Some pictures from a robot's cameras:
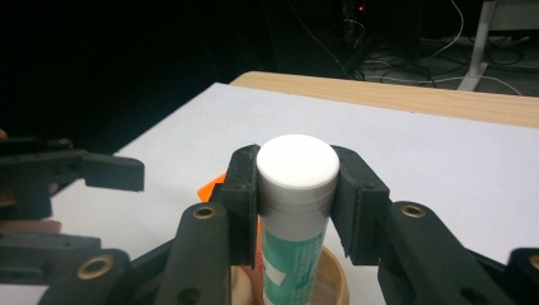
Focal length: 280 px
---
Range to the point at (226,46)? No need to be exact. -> 153 cm
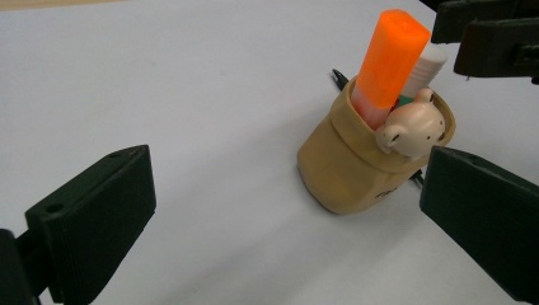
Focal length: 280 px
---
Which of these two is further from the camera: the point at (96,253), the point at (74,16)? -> the point at (74,16)
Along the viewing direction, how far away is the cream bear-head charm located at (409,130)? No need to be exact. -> 13 cm
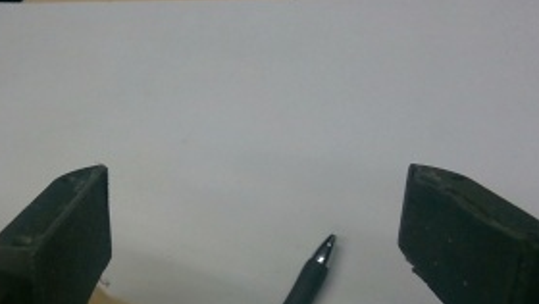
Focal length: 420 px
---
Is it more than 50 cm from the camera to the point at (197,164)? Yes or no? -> no
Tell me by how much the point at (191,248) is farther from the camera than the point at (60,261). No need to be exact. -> 16 cm
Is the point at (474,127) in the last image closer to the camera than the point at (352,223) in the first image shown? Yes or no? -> no
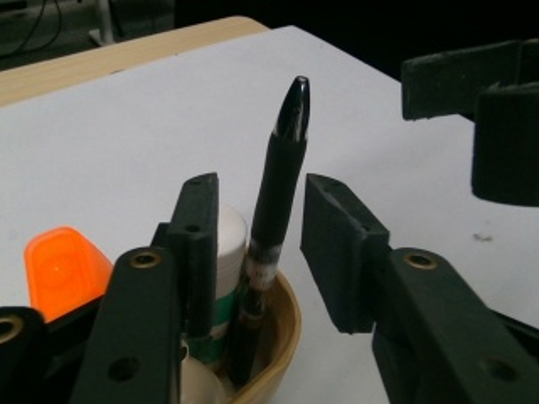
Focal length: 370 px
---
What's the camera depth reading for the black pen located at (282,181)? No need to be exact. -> 9 cm
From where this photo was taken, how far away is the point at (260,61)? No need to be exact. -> 42 cm
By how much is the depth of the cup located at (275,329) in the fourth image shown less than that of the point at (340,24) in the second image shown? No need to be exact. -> 22 cm
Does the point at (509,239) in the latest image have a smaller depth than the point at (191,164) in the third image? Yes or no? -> no
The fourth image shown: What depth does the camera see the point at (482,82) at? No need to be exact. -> 14 cm
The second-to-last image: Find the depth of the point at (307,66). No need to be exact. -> 28 cm
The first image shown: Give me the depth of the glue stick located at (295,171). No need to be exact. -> 9 cm
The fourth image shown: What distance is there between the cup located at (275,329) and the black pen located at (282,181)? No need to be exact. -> 9 cm
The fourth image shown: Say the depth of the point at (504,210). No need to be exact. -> 32 cm
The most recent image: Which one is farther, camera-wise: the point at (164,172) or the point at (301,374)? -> the point at (164,172)
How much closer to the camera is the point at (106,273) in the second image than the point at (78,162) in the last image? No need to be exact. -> 20 cm
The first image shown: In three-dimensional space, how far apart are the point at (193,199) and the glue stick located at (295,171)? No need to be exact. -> 28 cm
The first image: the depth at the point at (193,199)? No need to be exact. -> 34 cm
